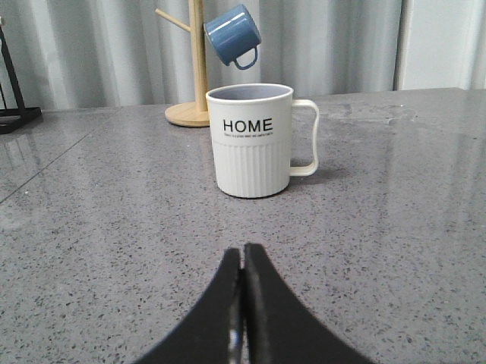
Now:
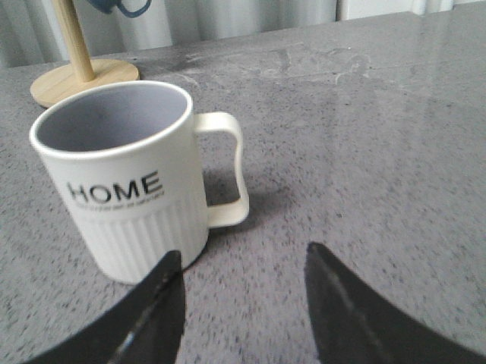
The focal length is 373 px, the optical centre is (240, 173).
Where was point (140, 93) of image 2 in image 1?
[259, 90]
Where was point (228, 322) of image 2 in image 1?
[301, 215]
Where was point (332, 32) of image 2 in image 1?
[388, 96]
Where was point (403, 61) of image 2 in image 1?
[444, 114]
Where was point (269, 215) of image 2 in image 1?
[329, 179]
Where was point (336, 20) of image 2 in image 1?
[393, 90]
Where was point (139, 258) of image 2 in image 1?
[250, 176]
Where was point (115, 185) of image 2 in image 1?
[249, 121]
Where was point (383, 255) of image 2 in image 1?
[407, 199]
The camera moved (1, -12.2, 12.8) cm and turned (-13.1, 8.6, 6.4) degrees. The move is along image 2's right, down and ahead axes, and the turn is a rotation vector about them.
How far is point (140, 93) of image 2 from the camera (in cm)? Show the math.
In image 1: (259, 90)
Lens distortion: small
Without the rotation = (259, 90) rotated by (13.1, -8.6, -6.4) degrees = (187, -5)
Disparity in y = -5 − 93 = -98 px
Pixels from centre = -5 − 173 = -178 px
Depth = (focal length × move down − pixels from centre × move ahead) ÷ disparity = (373 × (-12.2) − (-178) × 12.8) ÷ (-98) = (-4550.6 − (-2278.4)) ÷ (-98) = -2272.2 ÷ (-98) = 23.2 cm
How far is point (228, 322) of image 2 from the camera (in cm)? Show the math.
In image 1: (301, 215)
Lens distortion: small
Without the rotation = (301, 215) rotated by (13.1, -8.6, -6.4) degrees = (244, 125)
Disparity in y = 125 − 322 = -197 px
Pixels from centre = 125 − 173 = -48 px
Depth = (focal length × move down − pixels from centre × move ahead) ÷ disparity = (373 × (-12.2) − (-48) × 12.8) ÷ (-197) = (-4550.6 − (-614.4)) ÷ (-197) = -3936.2 ÷ (-197) = 20.0 cm
